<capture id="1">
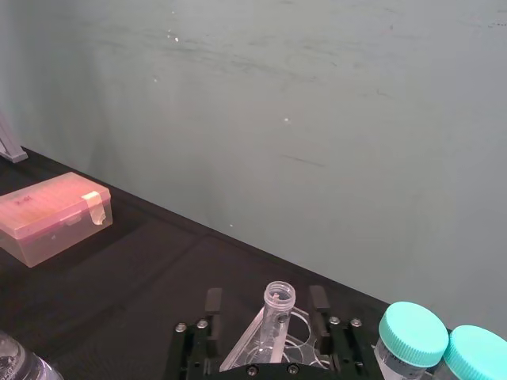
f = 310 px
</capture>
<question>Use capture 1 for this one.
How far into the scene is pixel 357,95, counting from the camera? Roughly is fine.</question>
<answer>24 inches</answer>
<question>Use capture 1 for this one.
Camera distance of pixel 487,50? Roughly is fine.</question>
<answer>19 inches</answer>
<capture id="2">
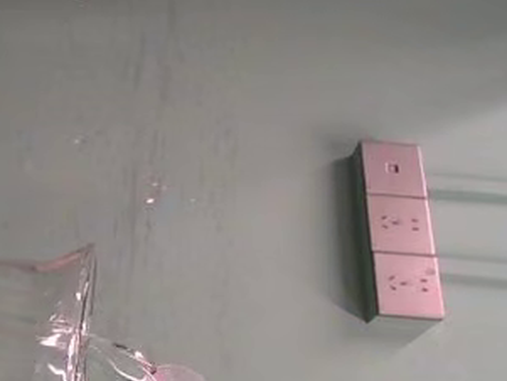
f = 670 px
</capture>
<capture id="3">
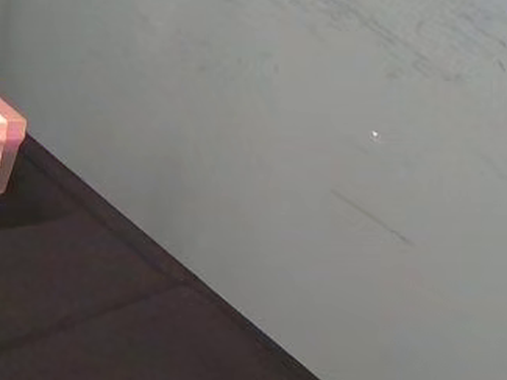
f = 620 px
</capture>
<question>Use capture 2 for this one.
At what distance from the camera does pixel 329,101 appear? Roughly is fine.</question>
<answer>40 inches</answer>
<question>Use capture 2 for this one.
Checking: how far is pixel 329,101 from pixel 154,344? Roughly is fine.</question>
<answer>18 inches</answer>
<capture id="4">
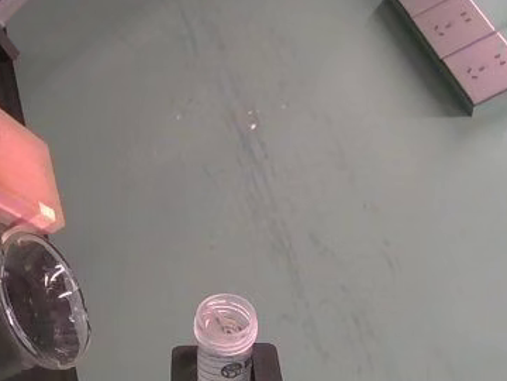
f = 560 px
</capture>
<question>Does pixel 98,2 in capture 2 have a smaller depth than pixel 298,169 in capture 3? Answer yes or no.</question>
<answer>no</answer>
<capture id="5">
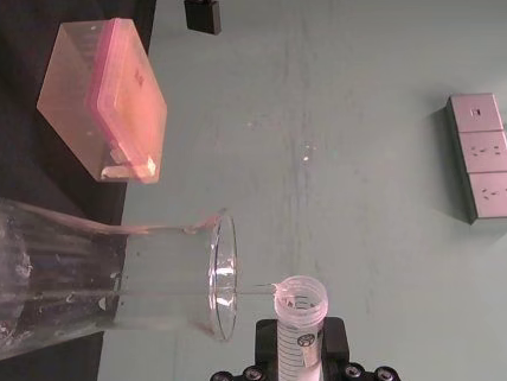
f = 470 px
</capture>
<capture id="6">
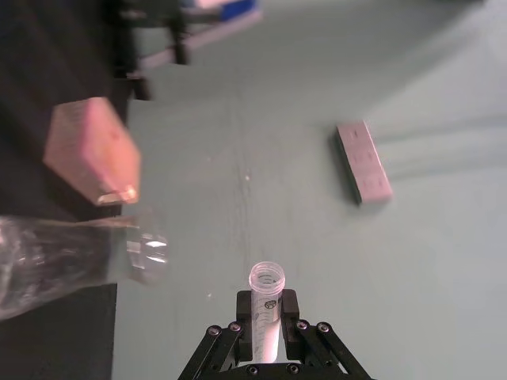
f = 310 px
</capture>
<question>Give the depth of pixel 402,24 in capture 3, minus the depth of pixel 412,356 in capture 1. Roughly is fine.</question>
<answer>20 inches</answer>
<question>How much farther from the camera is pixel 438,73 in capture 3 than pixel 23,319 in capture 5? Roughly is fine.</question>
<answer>20 inches</answer>
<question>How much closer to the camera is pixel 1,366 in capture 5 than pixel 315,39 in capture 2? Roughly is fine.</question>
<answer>31 inches</answer>
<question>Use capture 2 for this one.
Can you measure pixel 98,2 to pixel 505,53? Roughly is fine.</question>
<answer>26 inches</answer>
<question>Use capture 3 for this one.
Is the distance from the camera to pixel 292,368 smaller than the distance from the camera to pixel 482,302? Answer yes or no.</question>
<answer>yes</answer>
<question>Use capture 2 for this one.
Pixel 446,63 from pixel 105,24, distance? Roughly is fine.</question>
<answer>21 inches</answer>
